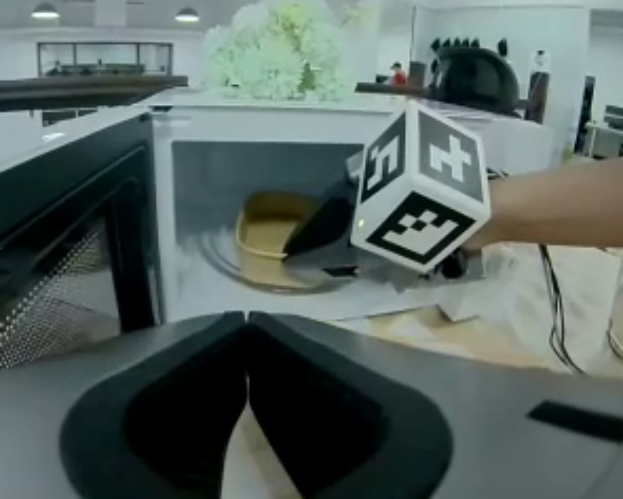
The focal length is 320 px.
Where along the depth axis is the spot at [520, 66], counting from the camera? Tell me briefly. Around 3838 mm.
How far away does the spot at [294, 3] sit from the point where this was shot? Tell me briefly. I'd estimate 244 mm.
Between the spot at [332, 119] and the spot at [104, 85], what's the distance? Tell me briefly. I get 654 mm.
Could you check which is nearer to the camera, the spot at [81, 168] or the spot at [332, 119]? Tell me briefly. Pretty sure it's the spot at [81, 168].
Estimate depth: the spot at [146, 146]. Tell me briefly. Depth: 205 mm.
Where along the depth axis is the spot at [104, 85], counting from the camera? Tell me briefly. 581 mm.
